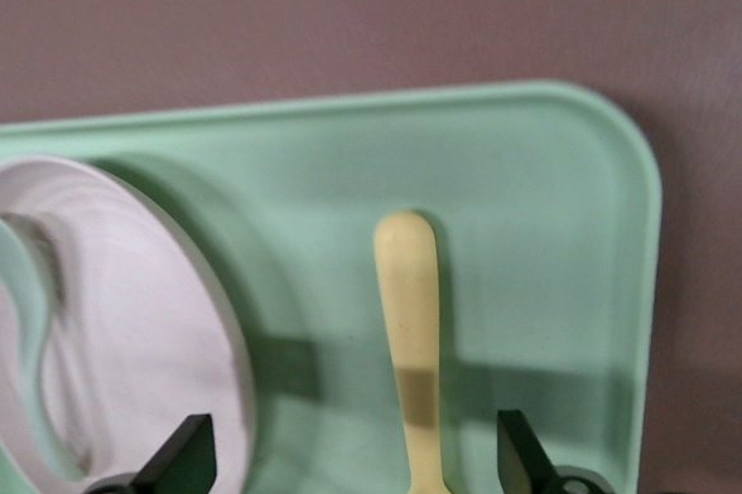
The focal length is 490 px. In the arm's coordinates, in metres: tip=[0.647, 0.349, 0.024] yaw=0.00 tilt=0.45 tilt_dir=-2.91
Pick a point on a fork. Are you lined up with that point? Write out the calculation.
Fork: pixel (412, 358)
Going straight down, the gripper lands at: (391, 386)
Gap right in the picture ≈ 0.010 m
Gap up in the picture ≈ 0.016 m
Picture right, in the arm's axes = (cos(yaw), sin(yaw)) = (cos(0.00), sin(0.00)) = (1.000, 0.000)
Picture up, in the arm's axes = (-sin(yaw), cos(yaw)) = (0.000, 1.000)
Move = gap right × picture right + gap up × picture up = 0.010 × (1.000, 0.000) + 0.016 × (0.000, 1.000) = (0.010, 0.016) m
Target = tip + move = (0.647, 0.349) + (0.010, 0.016) = (0.657, 0.365) m
Length of the move = √(0.010² + 0.016²) = 0.019 m
Lined up (within 0.02 m)? 0.019 < 0.02, so yes
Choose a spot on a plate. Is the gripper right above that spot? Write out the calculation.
Plate: pixel (120, 319)
Going straight down, the gripper lands at: (391, 386)
Gap right in the picture ≈ -0.145 m
Gap up in the picture ≈ 0.008 m
Picture right, in the arm's axes = (cos(yaw), sin(yaw)) = (cos(0.00), sin(0.00)) = (1.000, 0.000)
Picture up, in the arm's axes = (-sin(yaw), cos(yaw)) = (0.000, 1.000)
Move = gap right × picture right + gap up × picture up = -0.145 × (1.000, 0.000) + 0.008 × (0.000, 1.000) = (-0.145, 0.008) m
Target = tip + move = (0.647, 0.349) + (-0.145, 0.008) = (0.502, 0.357) m
Length of the move = √((-0.145)² + 0.008²) = 0.145 m
Lined up (within 0.02 m)? 0.145 ≥ 0.02, so no
